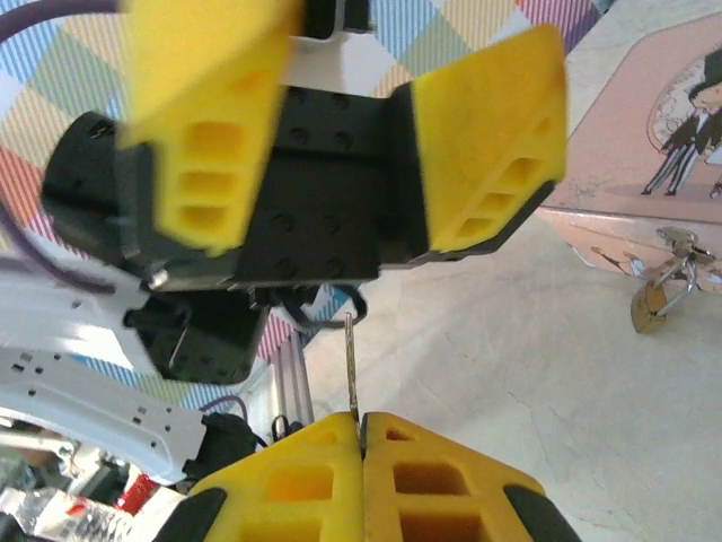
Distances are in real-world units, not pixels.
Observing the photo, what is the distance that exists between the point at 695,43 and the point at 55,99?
0.691 metres

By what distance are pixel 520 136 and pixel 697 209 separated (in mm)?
208

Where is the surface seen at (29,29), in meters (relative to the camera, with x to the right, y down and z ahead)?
(-0.401, -0.299, 0.542)

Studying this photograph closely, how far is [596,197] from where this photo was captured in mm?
305

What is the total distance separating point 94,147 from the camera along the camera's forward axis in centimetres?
19.4

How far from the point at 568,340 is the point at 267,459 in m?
0.345

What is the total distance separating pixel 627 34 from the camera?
53.1 cm

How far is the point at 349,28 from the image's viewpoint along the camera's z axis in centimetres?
16.3

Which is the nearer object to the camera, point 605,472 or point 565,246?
point 605,472

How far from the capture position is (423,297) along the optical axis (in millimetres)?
549

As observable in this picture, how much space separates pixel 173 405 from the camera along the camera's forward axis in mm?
437

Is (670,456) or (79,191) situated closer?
(79,191)

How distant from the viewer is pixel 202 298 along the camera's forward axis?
241mm

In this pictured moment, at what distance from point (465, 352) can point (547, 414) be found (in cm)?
11.4

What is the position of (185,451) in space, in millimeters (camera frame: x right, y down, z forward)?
(-163, 171, 421)

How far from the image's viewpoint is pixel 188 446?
426mm

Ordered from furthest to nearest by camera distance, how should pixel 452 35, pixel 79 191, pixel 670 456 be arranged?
pixel 452 35 > pixel 670 456 > pixel 79 191
